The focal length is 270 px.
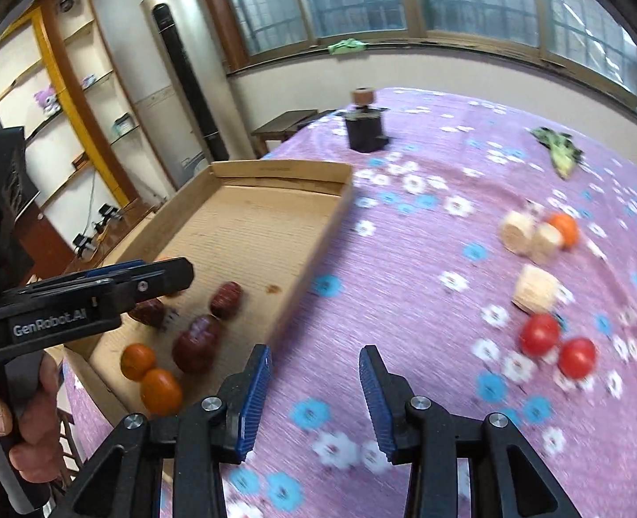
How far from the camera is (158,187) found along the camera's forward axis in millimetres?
1784

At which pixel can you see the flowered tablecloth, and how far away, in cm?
[416, 287], 19.7 cm

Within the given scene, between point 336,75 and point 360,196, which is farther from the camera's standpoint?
point 336,75

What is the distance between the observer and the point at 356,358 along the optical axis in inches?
6.67

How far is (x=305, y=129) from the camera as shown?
452mm

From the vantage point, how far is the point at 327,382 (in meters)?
0.161

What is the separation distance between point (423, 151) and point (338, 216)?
202 mm

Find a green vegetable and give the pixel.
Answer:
[559,148]

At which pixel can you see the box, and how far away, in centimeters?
[279, 170], 30.4 centimeters

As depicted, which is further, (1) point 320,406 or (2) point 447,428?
(1) point 320,406

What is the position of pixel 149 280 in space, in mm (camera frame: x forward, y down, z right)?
(114, 9, -82)

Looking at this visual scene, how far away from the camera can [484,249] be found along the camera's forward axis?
0.205 m

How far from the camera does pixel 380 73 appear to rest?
1.124 metres

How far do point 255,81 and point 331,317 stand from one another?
195.3 centimetres

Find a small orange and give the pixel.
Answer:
(564, 230)

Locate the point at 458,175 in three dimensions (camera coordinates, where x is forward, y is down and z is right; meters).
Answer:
(0.271, -0.097, 0.158)

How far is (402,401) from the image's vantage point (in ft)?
0.253

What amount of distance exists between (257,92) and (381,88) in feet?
3.054

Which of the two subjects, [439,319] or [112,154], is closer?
[439,319]

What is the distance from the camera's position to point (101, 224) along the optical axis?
142.0 centimetres

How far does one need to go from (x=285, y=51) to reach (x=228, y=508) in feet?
6.581

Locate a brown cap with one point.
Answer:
(363, 96)
